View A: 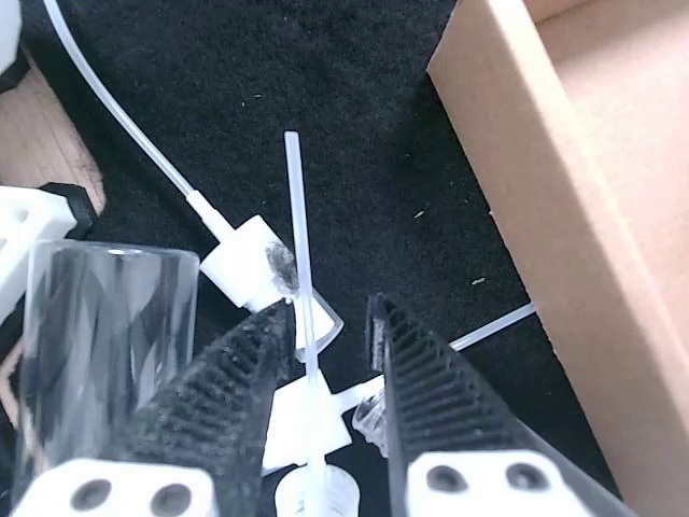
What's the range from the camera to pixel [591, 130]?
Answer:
Approximately 161 millimeters.
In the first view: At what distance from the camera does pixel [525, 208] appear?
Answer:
Approximately 132 millimeters.
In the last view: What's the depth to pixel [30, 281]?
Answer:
Approximately 131 millimeters.
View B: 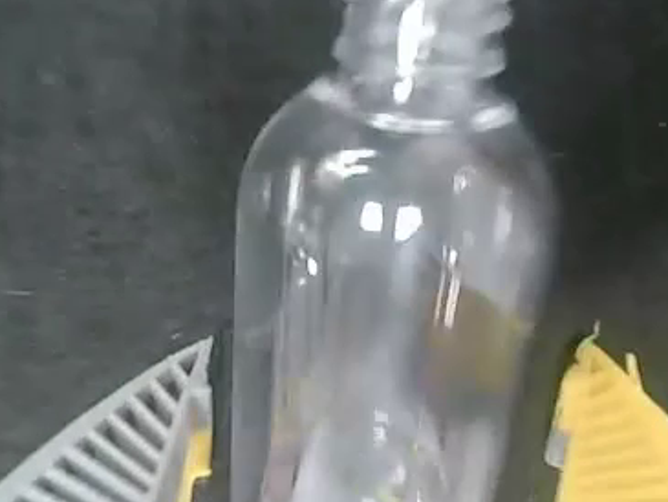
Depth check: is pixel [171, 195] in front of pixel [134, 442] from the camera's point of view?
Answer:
Nope.
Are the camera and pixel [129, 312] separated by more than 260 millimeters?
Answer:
Nope.
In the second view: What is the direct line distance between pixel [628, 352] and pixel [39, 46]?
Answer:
Approximately 113 millimeters.
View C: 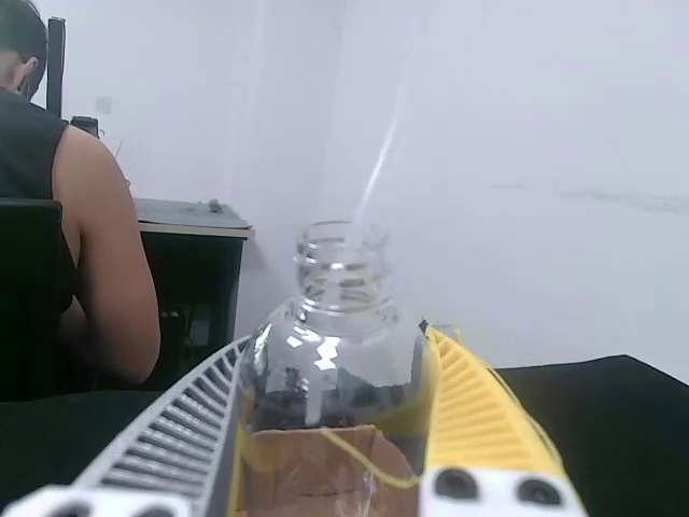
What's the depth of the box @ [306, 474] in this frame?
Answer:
Approximately 99 millimeters.
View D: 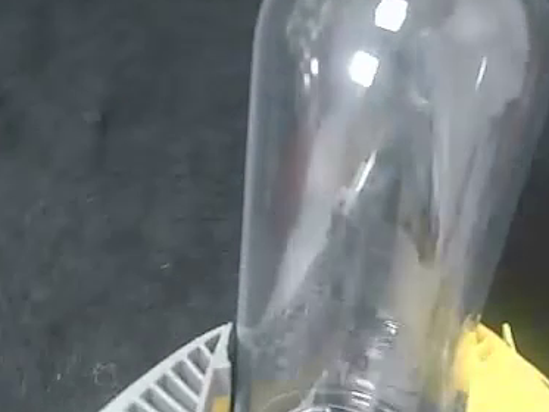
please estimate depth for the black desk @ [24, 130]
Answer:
Approximately 189 millimeters.
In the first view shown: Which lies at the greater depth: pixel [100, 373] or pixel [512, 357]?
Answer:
Pixel [512, 357].
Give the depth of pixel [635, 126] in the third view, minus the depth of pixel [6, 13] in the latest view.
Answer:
551 millimeters.
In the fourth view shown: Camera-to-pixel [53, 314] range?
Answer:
Approximately 190 millimeters.
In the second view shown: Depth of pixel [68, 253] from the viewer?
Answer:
Approximately 138 millimeters.
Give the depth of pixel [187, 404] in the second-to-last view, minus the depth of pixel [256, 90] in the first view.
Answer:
-59 millimeters.
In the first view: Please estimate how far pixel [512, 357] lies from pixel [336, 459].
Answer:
Approximately 64 millimeters.
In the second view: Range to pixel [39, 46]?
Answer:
Approximately 122 millimeters.
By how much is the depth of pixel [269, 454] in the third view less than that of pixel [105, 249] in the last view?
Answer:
85 millimeters.
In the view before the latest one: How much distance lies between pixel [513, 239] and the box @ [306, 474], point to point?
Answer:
Approximately 900 millimeters.
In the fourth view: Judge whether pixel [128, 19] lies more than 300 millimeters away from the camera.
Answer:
Nope.
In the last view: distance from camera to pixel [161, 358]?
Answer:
Approximately 183 millimeters.
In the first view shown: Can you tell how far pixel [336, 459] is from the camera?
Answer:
Approximately 153 millimeters.
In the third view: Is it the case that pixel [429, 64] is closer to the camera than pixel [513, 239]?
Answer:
Nope.
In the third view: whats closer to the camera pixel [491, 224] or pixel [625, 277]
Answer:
Pixel [625, 277].
